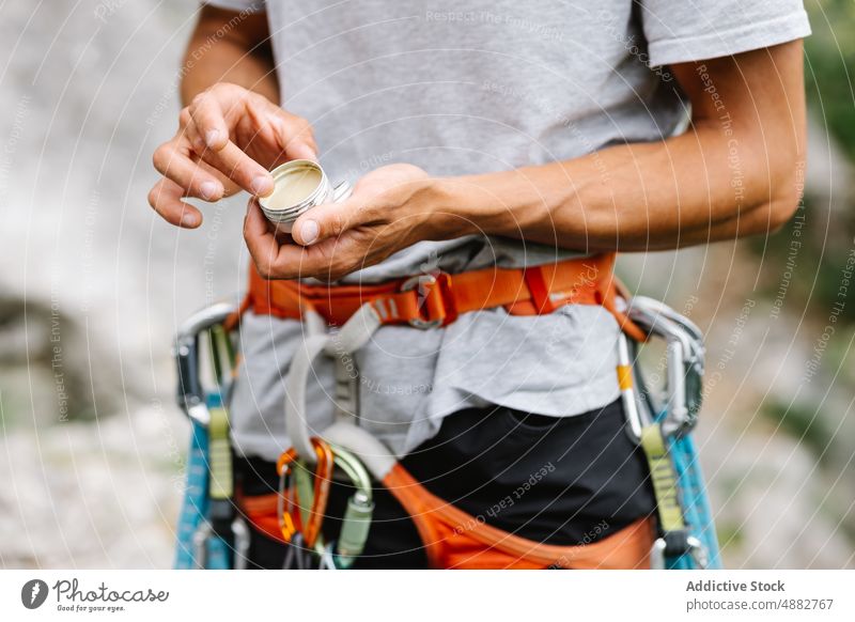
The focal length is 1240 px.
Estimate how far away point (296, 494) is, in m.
1.114
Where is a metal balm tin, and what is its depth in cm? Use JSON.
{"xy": [299, 191], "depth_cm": 95.9}
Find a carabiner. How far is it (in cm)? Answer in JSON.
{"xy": [319, 491], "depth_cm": 109.5}
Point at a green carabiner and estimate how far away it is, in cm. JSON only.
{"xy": [354, 510], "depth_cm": 107.2}
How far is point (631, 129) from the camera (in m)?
1.066
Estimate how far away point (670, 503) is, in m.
1.094
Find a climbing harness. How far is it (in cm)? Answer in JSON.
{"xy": [373, 459], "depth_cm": 107.5}
